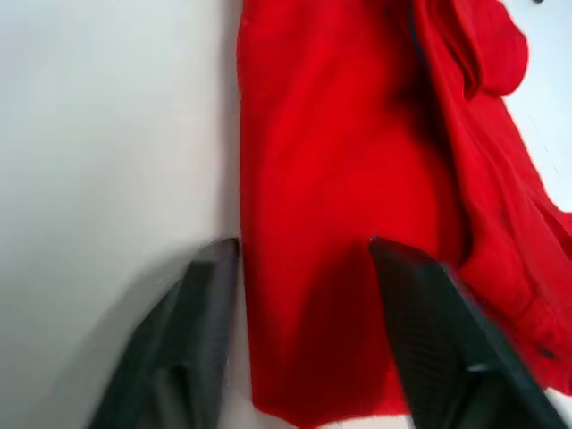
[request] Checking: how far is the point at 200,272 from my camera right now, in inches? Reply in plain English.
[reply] The camera is 2.9 inches from the point at 200,272.
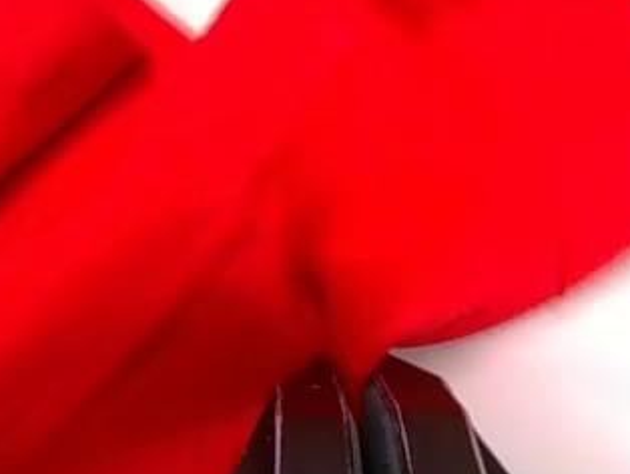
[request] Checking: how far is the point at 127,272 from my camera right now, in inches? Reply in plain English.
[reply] The camera is 3.9 inches from the point at 127,272.
